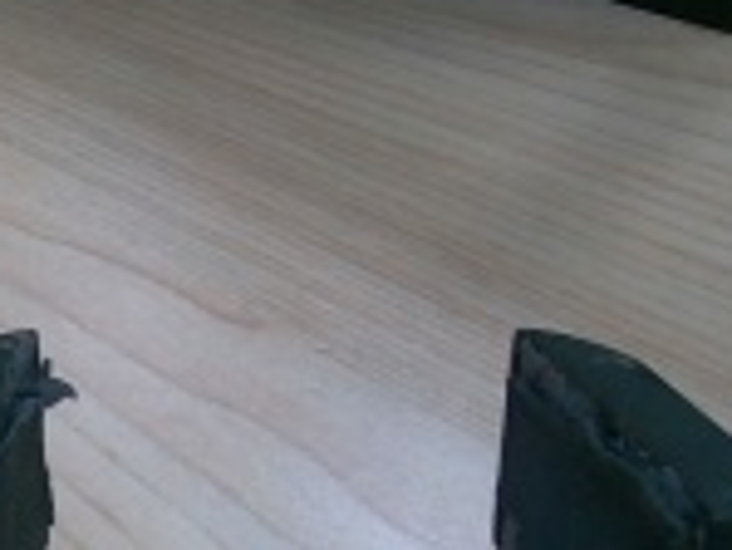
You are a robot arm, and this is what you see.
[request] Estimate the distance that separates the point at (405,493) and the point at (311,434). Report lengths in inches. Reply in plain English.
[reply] The distance is about 0.7 in.
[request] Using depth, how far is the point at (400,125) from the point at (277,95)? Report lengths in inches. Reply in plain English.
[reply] It's about 1.1 in.
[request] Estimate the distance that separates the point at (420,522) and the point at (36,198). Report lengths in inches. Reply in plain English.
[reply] Roughly 4.1 in in a straight line.
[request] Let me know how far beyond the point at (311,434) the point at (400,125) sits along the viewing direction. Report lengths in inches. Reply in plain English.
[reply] Approximately 1.4 in.
